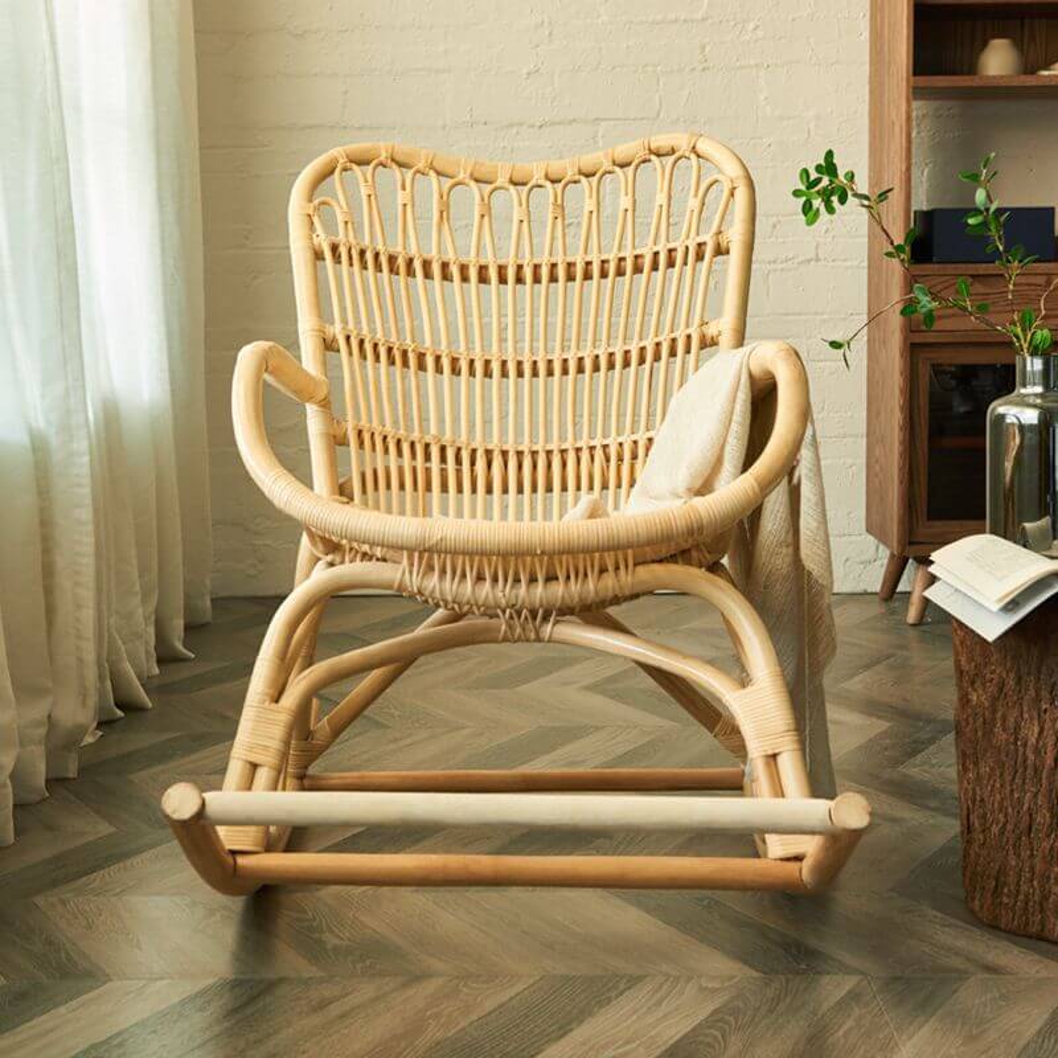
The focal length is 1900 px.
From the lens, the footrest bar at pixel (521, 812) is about 6.1 ft away.
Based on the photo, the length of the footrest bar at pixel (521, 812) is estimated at 2.0 ft.
